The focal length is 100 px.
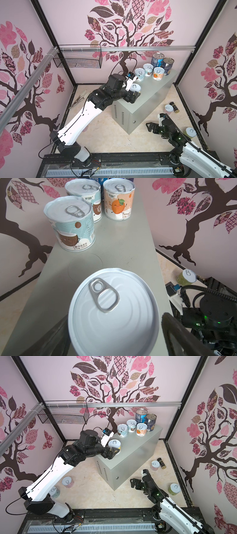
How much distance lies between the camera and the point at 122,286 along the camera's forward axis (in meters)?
0.096

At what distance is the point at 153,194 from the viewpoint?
56.6 cm

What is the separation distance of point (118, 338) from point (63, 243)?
0.555 feet

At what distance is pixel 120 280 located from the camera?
0.323 feet

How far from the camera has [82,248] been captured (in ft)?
0.630

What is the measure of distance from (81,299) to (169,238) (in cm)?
70.6

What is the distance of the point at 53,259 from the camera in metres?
0.178

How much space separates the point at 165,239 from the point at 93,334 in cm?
72.7

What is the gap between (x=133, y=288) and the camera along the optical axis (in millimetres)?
97

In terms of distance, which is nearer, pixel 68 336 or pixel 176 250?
pixel 68 336

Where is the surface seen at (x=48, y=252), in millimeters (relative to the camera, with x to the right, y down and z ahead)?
(-392, -76, 544)

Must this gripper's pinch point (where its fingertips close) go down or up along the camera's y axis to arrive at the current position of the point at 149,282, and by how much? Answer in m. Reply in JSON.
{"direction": "up", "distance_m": 0.023}

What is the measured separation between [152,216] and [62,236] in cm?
63.5

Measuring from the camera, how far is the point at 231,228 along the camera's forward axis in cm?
44.3

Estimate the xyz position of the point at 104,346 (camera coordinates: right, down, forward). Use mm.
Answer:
(-10, 53, 74)

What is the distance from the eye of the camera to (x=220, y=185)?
1.282 feet

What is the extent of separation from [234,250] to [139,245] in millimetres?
570

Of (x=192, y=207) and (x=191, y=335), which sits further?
(x=192, y=207)

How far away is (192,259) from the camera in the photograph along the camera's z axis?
630 millimetres

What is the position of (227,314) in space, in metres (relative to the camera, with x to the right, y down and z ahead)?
(0.243, 0.100, 0.231)

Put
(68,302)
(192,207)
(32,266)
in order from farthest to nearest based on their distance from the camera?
(32,266) → (192,207) → (68,302)

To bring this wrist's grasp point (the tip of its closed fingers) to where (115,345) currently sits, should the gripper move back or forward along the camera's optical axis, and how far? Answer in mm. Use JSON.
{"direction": "back", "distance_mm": 20}

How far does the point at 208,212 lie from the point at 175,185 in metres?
0.194

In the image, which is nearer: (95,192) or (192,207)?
(95,192)

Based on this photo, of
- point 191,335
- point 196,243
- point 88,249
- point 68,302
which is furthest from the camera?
point 196,243

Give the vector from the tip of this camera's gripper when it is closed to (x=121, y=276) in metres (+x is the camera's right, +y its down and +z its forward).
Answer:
(0.005, -0.038, 0.004)

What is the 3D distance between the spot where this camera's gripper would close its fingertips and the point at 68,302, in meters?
0.085
